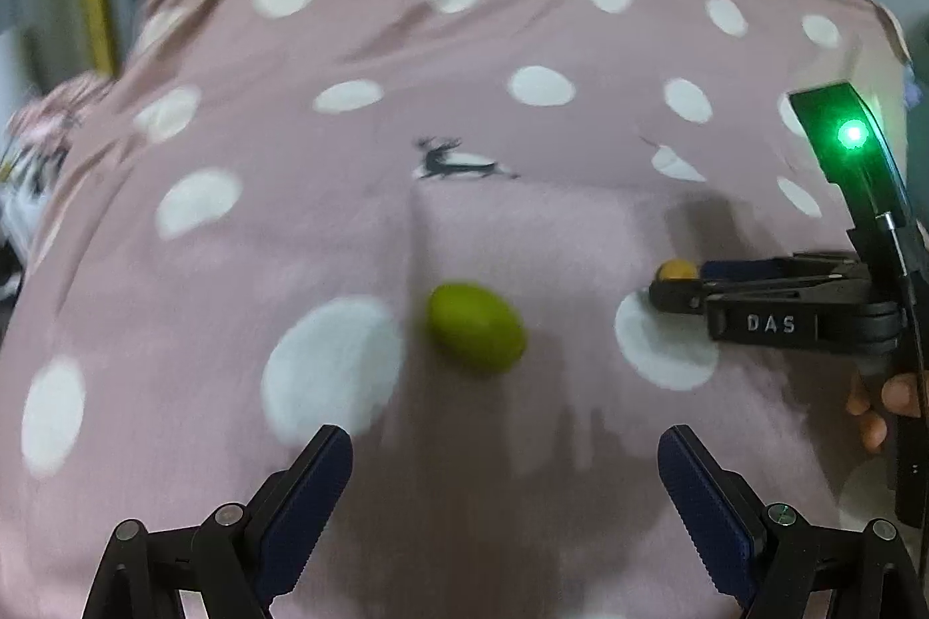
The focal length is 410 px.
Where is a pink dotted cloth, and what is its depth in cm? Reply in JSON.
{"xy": [252, 230], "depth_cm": 22.0}
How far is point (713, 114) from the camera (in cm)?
44.2
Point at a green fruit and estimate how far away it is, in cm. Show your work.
Position in the image: (475, 326)
Edges: (432, 291), (517, 360)
Apparent span = √((517 − 432)² + (360 − 291)²) = 109 px
Real span ≈ 4.9 cm
Depth = focal length × real span / apparent span = 410 × 4.9 / 109 = 18.4 cm
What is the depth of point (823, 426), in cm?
19.2
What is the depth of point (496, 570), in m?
0.140
